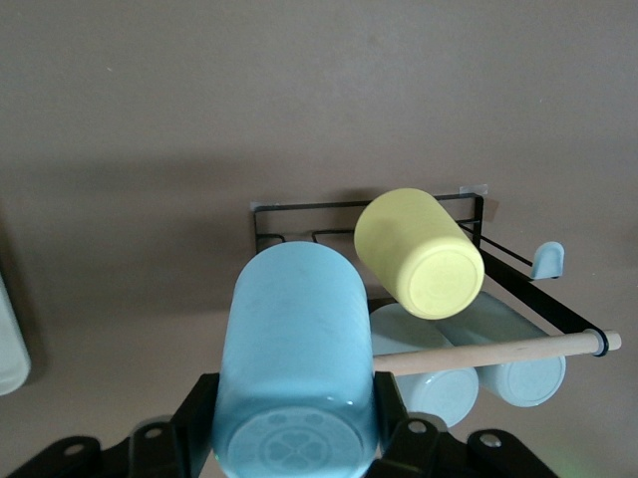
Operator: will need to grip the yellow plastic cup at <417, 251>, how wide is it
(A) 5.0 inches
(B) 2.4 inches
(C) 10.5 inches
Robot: B
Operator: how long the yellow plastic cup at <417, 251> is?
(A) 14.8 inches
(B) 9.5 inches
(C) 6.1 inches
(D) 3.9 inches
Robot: D
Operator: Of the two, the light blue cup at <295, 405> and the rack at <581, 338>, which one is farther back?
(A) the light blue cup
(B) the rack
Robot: B
